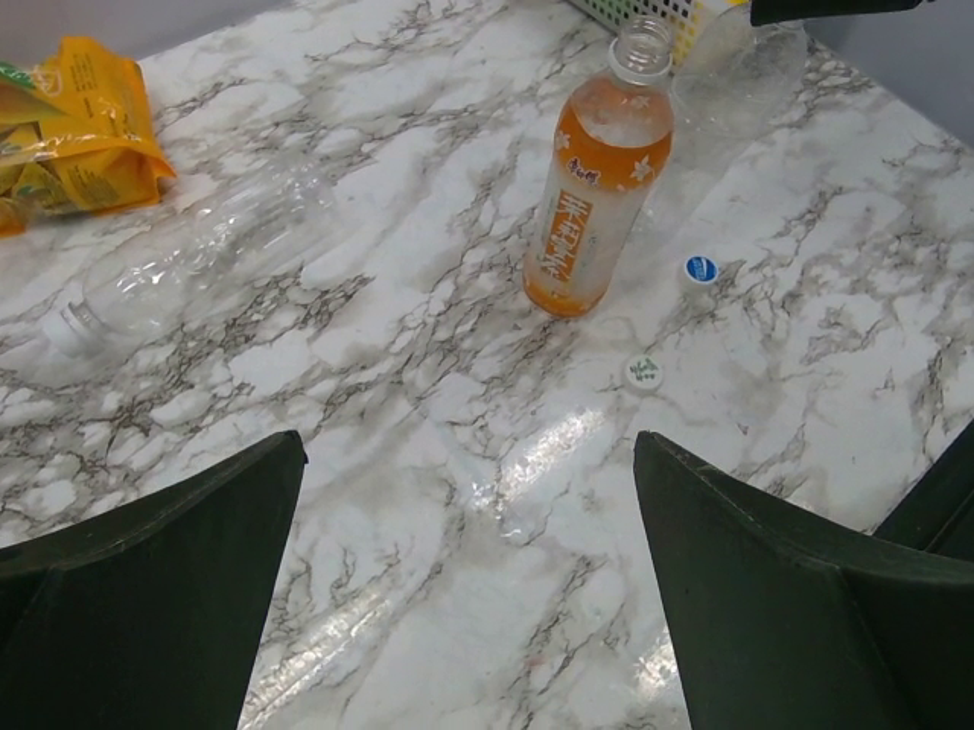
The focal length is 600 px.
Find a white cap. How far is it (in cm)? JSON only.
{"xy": [644, 376], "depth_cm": 44.1}
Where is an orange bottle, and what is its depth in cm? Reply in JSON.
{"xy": [614, 136], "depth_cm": 30.3}
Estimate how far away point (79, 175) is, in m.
0.429
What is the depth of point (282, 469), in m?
0.138
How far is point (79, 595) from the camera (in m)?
0.071
